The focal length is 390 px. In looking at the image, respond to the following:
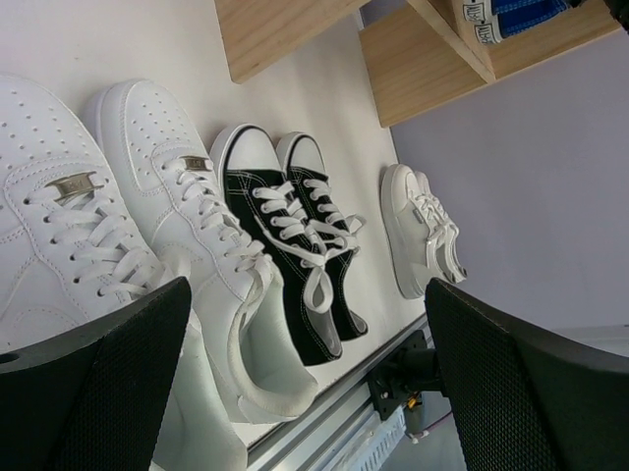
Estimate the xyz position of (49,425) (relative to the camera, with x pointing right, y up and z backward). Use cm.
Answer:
(-4.7, -3.3, -6.7)

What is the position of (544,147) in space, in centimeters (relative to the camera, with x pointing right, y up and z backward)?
(43.0, 16.9, -71.6)

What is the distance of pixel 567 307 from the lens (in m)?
0.739

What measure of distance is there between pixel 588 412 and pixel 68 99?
0.350 metres

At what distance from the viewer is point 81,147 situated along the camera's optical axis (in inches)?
9.06

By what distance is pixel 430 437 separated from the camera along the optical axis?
0.641 meters

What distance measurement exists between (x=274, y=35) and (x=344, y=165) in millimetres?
246

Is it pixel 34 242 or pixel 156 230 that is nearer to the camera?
pixel 34 242

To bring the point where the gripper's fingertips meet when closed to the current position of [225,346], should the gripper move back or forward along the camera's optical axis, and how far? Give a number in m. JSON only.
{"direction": "forward", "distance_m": 0.097}

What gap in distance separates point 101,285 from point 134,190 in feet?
0.300

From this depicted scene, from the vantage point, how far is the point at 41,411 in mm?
65

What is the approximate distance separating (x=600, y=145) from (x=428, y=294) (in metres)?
0.723

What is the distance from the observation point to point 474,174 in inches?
31.20

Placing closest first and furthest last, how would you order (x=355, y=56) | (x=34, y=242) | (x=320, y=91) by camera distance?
(x=34, y=242)
(x=320, y=91)
(x=355, y=56)

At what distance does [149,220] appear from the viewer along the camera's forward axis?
0.861 feet

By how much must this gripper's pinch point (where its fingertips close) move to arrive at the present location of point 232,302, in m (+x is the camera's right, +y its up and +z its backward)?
(-0.049, -0.023, -0.093)

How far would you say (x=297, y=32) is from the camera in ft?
1.244

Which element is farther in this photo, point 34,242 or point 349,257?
point 349,257

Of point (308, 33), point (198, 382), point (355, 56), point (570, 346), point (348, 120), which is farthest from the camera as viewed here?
point (355, 56)

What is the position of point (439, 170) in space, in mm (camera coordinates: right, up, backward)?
(268, 145, -830)

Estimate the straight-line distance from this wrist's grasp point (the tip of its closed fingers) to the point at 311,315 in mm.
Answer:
222

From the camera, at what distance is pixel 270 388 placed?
10.86 inches

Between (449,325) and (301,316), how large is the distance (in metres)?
0.253

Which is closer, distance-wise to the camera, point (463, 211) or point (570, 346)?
point (570, 346)

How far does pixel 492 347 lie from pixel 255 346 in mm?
233

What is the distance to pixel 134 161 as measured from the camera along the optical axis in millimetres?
265

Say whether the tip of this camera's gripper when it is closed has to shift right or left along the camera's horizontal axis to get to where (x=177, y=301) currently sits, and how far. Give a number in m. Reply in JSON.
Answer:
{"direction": "left", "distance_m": 0.044}
